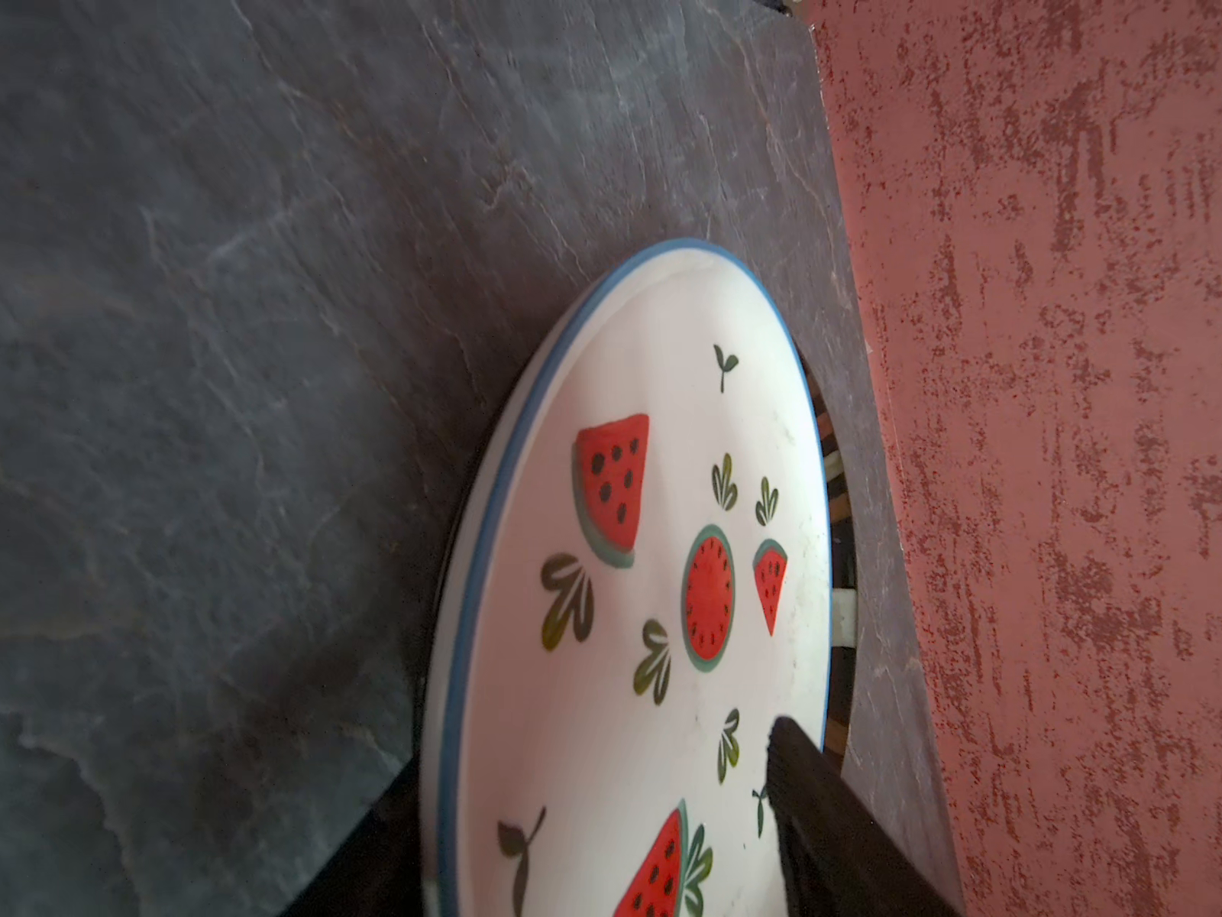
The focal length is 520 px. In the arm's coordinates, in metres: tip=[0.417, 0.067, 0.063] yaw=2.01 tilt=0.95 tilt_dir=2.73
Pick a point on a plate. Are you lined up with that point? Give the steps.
Plate: pixel (633, 609)
Spot straight below the gripper: (460, 690)
Error right in the image: about 0.041 m
Error up in the image: about 0.016 m
Image right, in the arm's axes = (cos(yaw), sin(yaw)) = (cos(2.01), sin(2.01)) = (-0.425, 0.905)
Image up, in the arm's axes = (-sin(yaw), cos(yaw)) = (-0.905, -0.425)
Move = error right * image right + error up * image up = 0.041 * (-0.425, 0.905) + 0.016 * (-0.905, -0.425) = (-0.032, 0.030) m
Target = tip + move = (0.417, 0.067) + (-0.032, 0.030) = (0.385, 0.097) m
Distance to move = sqrt((-0.032)^2 + 0.030^2) = 0.044 m
Lined up (within 0.02 m)? 0.044 >= 0.02, so no
